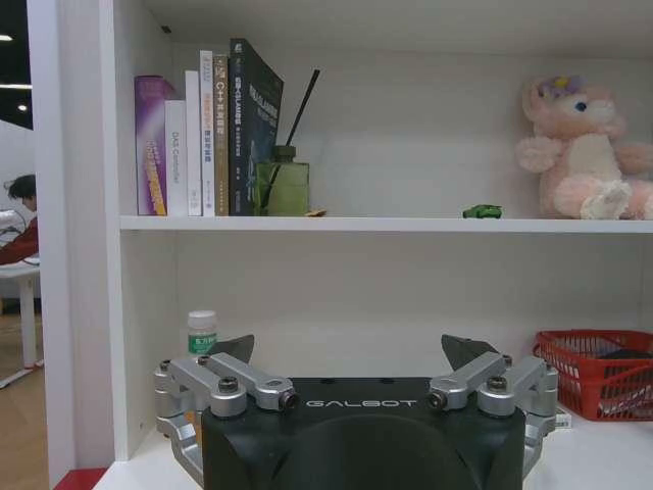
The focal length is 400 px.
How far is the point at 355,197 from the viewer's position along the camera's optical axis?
78.9cm

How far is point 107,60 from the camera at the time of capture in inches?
18.50

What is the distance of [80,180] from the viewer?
0.76 m

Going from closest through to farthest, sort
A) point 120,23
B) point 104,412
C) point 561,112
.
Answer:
point 120,23 < point 561,112 < point 104,412

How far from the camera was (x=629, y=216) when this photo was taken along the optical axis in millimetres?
666

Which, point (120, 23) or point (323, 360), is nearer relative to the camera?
point (120, 23)

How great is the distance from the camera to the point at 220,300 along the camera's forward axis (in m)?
0.79

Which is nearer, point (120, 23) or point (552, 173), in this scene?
point (120, 23)

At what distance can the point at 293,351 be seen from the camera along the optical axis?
2.646 ft

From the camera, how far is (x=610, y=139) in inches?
28.21

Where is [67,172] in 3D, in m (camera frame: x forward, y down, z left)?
(0.759, -0.151, 0.493)

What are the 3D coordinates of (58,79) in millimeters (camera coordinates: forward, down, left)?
(738, -319, 498)

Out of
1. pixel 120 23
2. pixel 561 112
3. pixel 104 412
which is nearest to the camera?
pixel 120 23

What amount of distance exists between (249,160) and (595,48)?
2.239ft

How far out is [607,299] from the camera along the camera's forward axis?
33.04 inches

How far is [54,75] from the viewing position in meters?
0.74

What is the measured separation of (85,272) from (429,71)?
30.39 inches

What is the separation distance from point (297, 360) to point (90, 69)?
68.1cm

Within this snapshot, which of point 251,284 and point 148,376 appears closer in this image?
point 148,376

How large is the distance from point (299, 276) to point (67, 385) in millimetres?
501

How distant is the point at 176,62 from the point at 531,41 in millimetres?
650

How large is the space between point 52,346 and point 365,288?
577 millimetres

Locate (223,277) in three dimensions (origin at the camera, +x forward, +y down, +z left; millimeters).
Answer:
(785, 50, 202)
